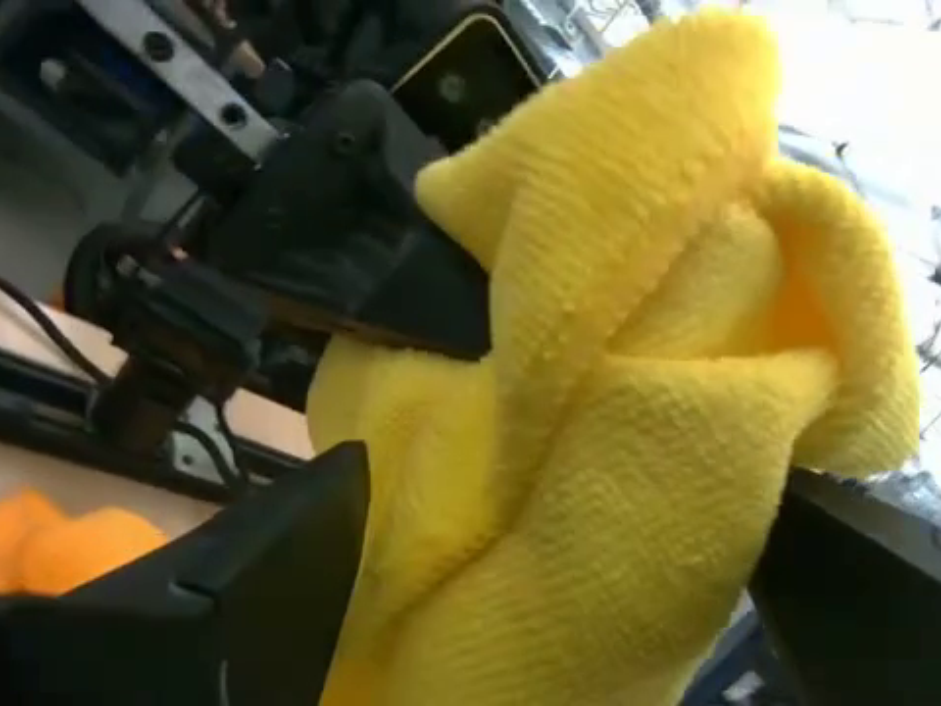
According to the wrist camera, the yellow towel at (700, 363) sits relative to the claw's center line at 26 mm up.
The side offset from the fingertips to the yellow towel at (700, 363) works out to 18 mm right.
Seen from the camera, the yellow towel at (700, 363) lies at a depth of 82 mm.
